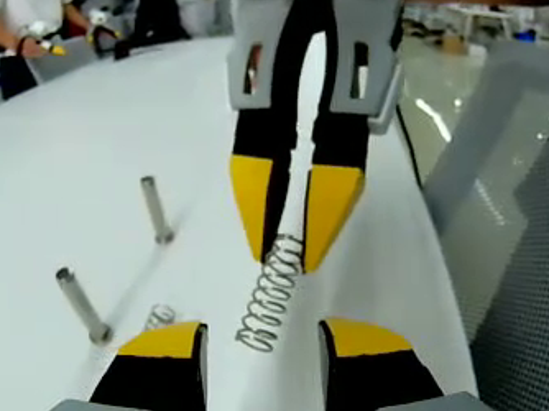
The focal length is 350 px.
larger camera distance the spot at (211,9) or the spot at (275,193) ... The spot at (211,9)
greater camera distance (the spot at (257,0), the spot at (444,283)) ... The spot at (444,283)
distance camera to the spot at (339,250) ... 258 mm
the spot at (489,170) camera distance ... 250 mm
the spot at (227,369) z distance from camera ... 182 mm
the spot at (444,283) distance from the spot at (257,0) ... 212 mm
